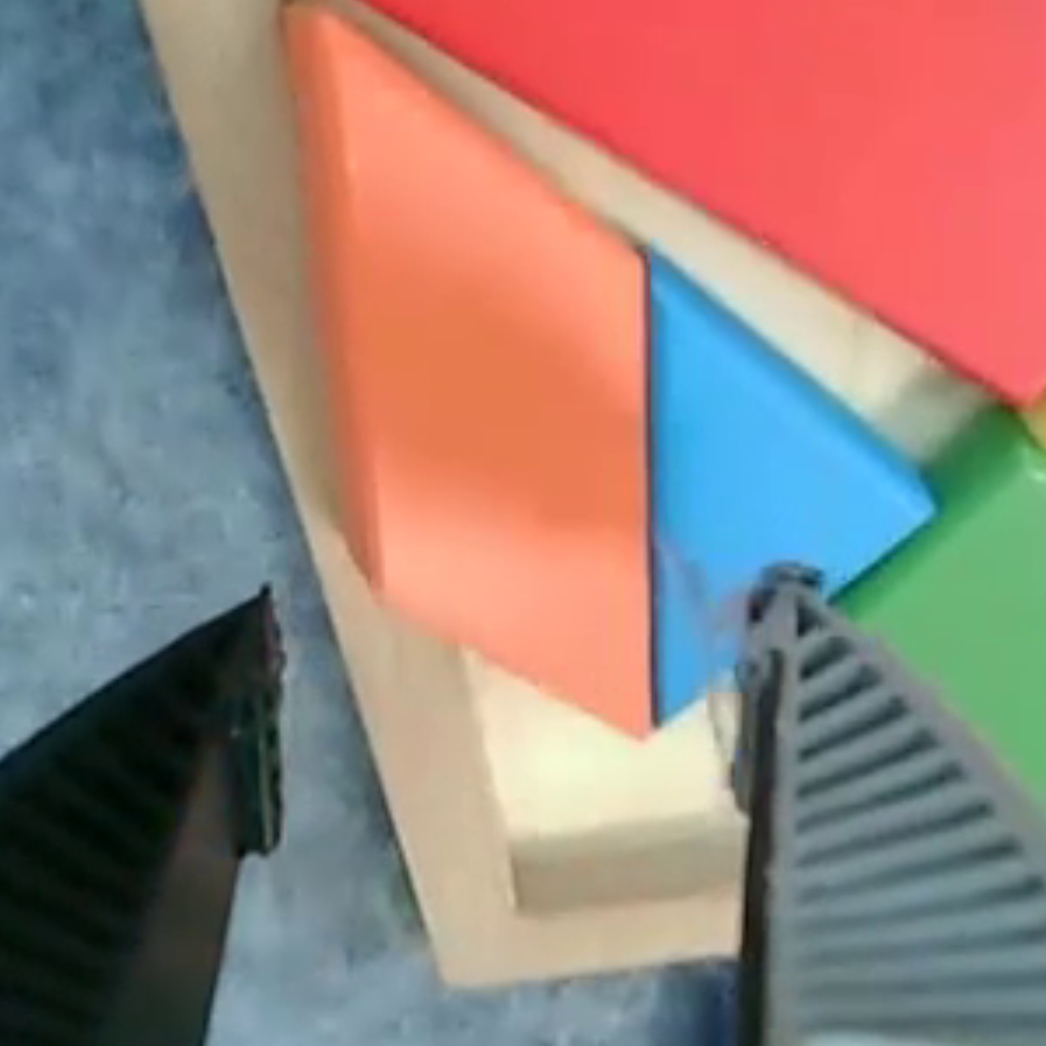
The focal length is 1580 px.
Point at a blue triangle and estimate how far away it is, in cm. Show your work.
Position in the image: (764, 463)
Edge pixels: (652, 486), (918, 477)
Size in the image = √((918 - 652)² + (486 - 477)²) = 266 px
True size ≈ 2.3 cm
Distance from the camera = focal length · true size / size in the image = 1580 · 2.3 / 266 = 13.7 cm
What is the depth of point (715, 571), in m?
0.138
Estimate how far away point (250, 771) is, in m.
0.119
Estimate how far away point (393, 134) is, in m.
0.120
